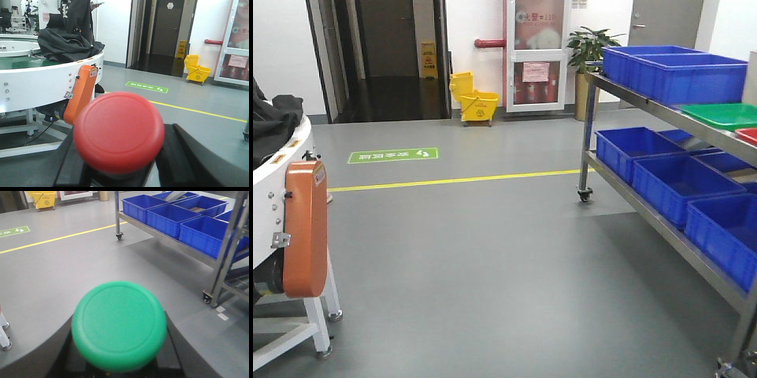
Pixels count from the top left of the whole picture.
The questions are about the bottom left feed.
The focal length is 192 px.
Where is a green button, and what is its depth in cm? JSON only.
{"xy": [118, 323], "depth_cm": 7.8}
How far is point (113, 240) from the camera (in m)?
2.58
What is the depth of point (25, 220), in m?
3.28
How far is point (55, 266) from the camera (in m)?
2.07
